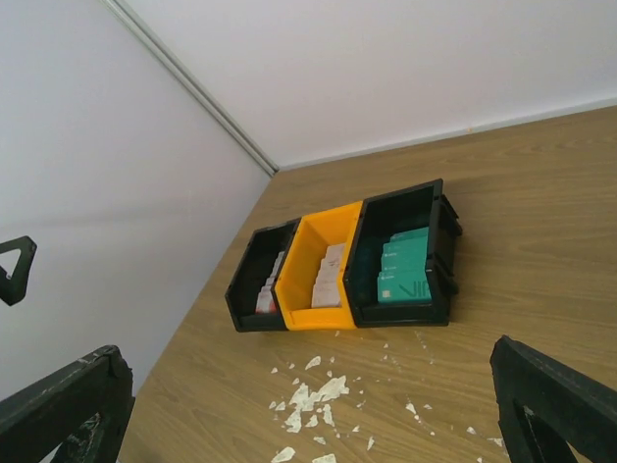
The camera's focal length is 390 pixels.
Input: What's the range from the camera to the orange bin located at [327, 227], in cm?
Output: I'd estimate 61.8 centimetres.
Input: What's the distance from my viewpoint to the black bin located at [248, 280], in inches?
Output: Its depth is about 26.6 inches.
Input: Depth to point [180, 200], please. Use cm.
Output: Somewhere near 89.0 centimetres.
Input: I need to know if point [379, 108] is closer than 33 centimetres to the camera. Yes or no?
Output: No.
